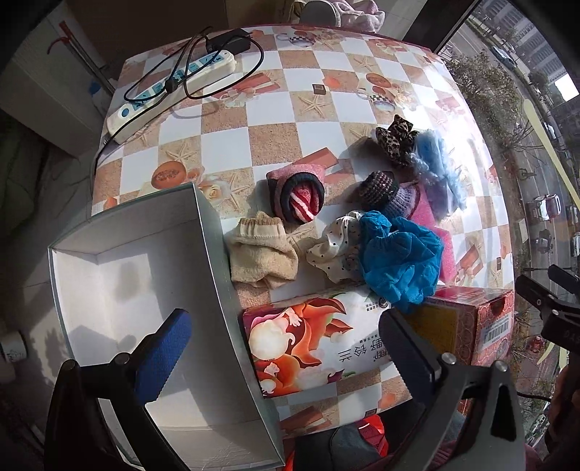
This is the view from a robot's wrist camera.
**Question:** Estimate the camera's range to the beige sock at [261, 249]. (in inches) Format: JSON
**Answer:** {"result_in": 8.5}

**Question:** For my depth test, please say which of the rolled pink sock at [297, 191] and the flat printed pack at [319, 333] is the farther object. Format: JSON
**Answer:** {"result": "rolled pink sock"}

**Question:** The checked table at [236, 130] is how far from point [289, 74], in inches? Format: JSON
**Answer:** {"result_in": 5.7}

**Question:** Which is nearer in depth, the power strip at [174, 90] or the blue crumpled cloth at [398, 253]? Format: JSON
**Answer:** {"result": "blue crumpled cloth"}

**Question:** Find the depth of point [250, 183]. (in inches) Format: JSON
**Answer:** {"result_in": 10.4}

